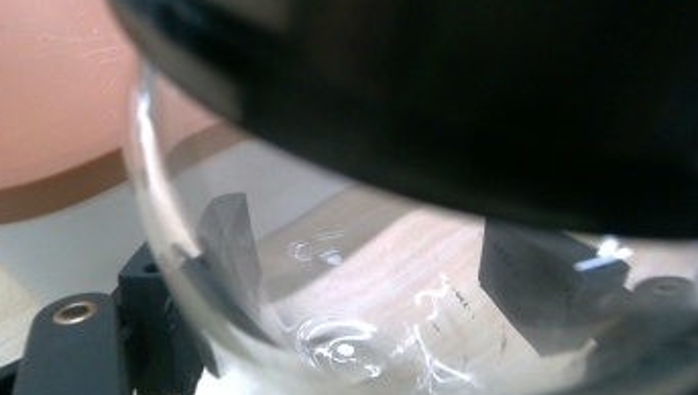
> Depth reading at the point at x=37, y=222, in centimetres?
The point at x=37, y=222 sits about 11.3 cm away.
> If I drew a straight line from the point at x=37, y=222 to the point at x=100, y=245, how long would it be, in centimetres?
approx 2.5 cm
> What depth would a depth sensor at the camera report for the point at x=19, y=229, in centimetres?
I'd say 11.2 cm.
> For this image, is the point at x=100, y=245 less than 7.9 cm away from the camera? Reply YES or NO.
NO
